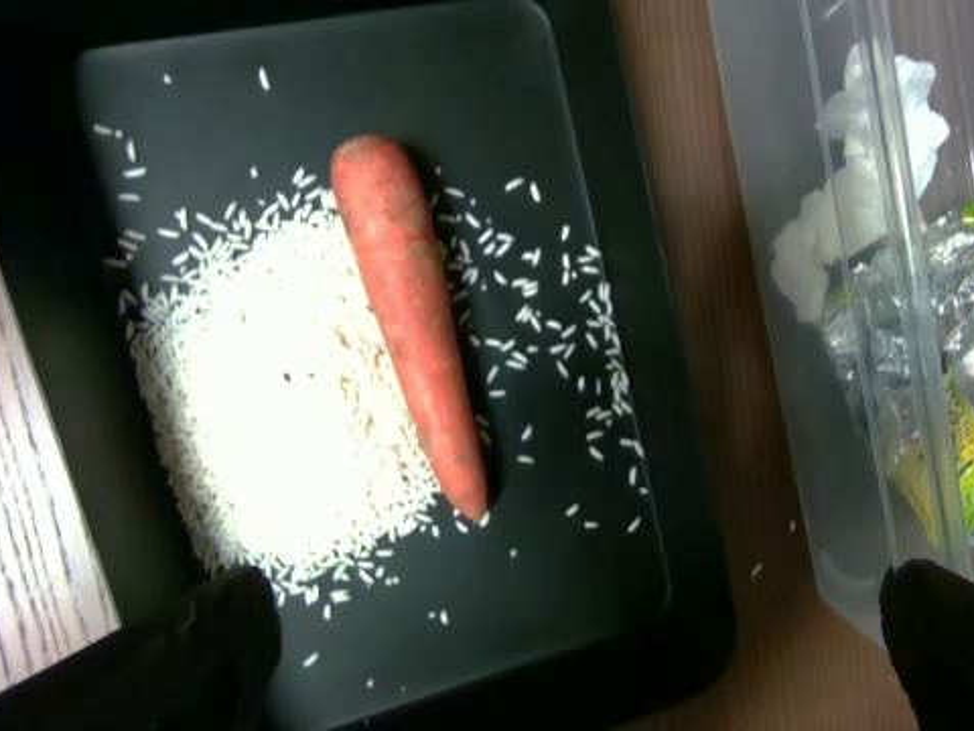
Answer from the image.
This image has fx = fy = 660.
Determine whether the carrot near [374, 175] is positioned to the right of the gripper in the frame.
nope
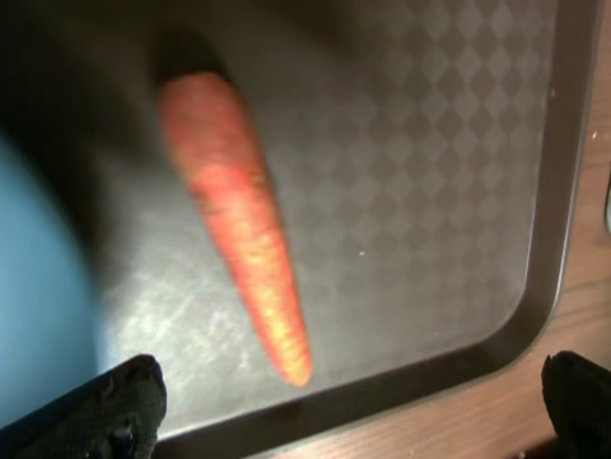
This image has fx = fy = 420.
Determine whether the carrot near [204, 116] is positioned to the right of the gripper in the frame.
nope
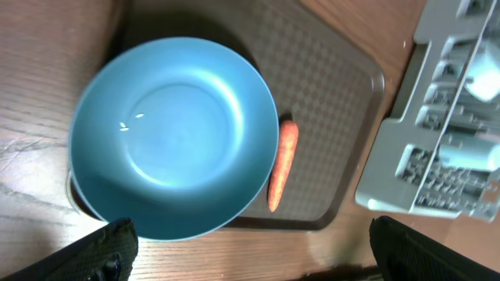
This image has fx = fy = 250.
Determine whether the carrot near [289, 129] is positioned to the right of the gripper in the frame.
yep
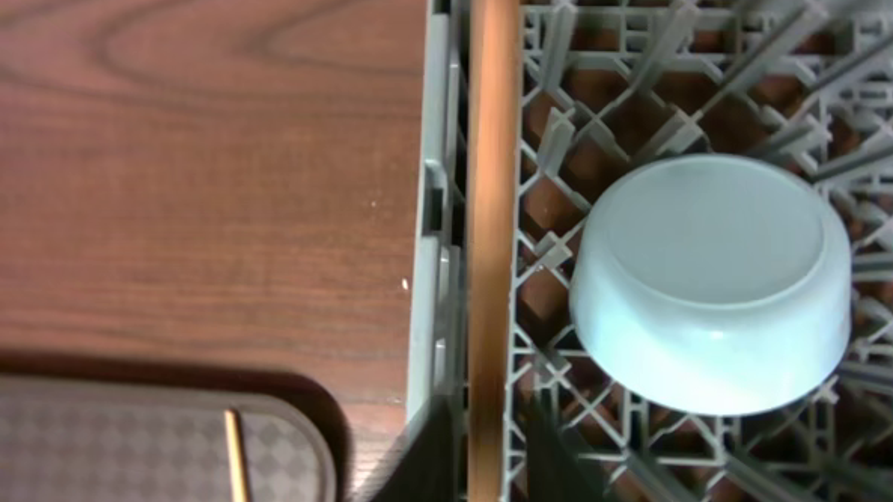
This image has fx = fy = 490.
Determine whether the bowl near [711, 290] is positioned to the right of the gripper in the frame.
yep
